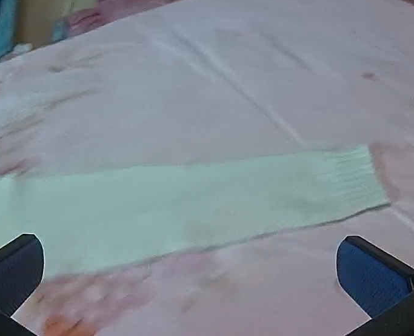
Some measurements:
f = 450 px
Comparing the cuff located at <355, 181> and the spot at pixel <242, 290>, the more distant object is the cuff located at <355, 181>.
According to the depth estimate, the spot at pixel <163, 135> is seventeen inches from the camera.
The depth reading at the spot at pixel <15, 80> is twenty-three inches.
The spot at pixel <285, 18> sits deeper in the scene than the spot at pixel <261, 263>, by thirteen inches.
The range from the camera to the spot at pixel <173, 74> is twenty-one inches.
